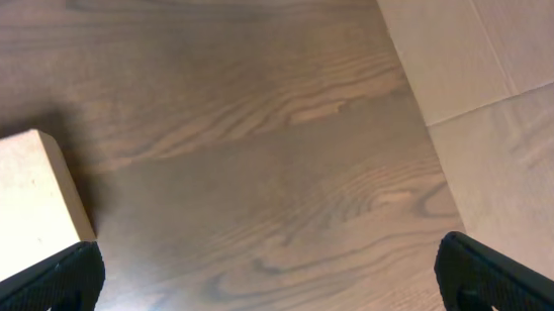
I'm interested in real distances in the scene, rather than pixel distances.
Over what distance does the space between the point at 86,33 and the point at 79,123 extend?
138mm

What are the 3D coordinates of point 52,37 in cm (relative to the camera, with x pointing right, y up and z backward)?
(-32.2, 16.9, -44.4)

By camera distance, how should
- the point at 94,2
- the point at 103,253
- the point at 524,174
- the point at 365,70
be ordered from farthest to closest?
the point at 365,70, the point at 524,174, the point at 94,2, the point at 103,253

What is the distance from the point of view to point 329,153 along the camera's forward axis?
565mm

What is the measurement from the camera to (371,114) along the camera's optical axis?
61.1 centimetres

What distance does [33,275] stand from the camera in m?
0.067

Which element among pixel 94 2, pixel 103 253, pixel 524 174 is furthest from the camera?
pixel 524 174

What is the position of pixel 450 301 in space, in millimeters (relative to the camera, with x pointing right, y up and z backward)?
(46, -39, -91)

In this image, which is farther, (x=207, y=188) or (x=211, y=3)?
(x=211, y=3)

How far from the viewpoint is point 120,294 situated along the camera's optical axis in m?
0.419

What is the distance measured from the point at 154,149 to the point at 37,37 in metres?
0.227

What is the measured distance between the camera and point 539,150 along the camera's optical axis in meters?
0.483

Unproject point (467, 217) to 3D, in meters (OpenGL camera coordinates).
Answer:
(0.349, -0.114, -0.622)

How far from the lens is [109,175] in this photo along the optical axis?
43.9 centimetres

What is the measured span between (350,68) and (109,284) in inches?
20.60

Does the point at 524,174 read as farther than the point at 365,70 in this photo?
No

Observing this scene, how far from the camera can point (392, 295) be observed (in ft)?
1.835

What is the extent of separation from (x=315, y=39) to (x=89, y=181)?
442 mm

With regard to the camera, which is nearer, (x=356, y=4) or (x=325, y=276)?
(x=325, y=276)

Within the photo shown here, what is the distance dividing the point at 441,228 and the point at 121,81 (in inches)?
23.66

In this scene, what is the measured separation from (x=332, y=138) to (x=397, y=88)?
0.187m

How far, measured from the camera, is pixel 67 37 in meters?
0.451

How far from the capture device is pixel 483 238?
0.605m
